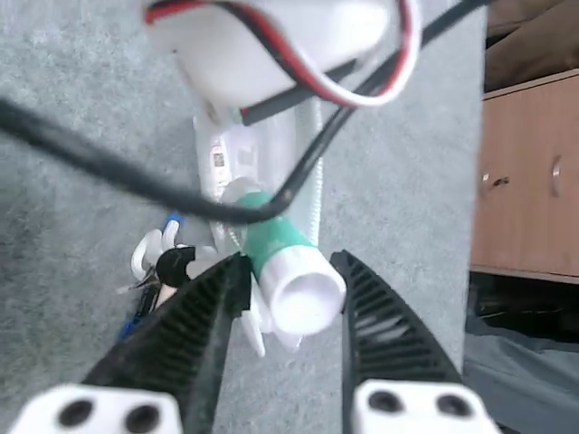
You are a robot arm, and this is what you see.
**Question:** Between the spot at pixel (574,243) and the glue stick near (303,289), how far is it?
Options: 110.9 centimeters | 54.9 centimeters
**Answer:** 110.9 centimeters

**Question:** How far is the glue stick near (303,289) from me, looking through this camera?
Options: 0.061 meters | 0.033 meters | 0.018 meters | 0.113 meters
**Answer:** 0.113 meters

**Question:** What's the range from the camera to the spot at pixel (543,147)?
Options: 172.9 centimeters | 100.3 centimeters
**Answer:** 100.3 centimeters

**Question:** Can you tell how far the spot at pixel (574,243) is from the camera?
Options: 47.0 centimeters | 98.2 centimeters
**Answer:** 98.2 centimeters

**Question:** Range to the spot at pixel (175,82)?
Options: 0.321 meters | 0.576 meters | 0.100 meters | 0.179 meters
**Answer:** 0.321 meters

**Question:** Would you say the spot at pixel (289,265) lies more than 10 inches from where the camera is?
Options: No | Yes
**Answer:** No

